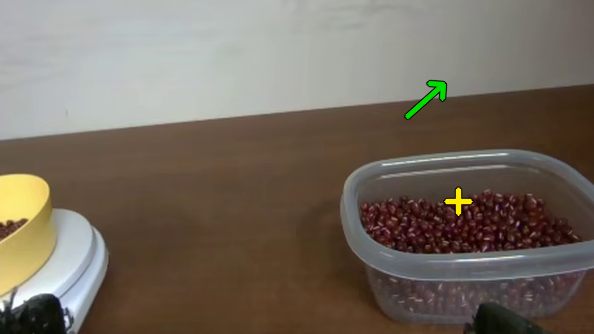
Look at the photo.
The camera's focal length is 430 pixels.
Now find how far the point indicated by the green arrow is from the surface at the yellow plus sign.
12 in

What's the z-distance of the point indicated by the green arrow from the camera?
24 in

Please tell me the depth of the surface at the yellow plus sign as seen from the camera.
13 in

